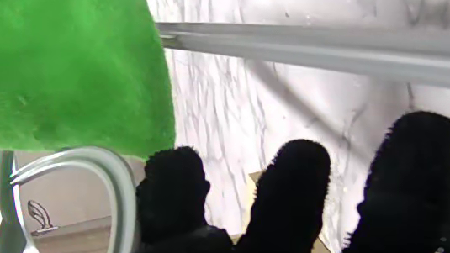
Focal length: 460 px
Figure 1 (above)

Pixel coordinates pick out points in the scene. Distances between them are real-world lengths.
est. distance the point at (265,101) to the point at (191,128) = 0.218 m.
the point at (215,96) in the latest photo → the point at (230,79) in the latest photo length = 0.049 m.
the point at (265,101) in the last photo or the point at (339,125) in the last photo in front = The point at (339,125) in the last photo.
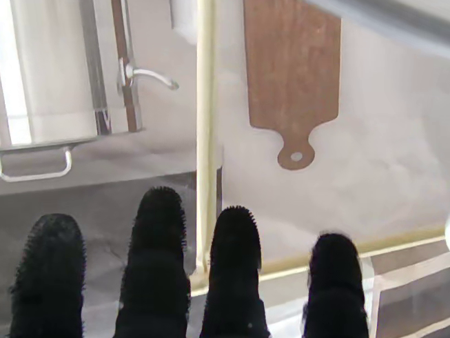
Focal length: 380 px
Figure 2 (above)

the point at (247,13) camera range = 0.515 m.
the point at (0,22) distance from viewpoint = 0.442 m.
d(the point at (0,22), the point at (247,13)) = 0.304 m.
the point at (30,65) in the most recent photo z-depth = 0.455 m.
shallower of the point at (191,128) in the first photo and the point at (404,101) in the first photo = The point at (404,101) in the first photo.
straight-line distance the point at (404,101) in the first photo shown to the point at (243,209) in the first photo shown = 0.241 m.
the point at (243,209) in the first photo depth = 0.417 m.
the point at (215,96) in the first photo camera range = 0.439 m.
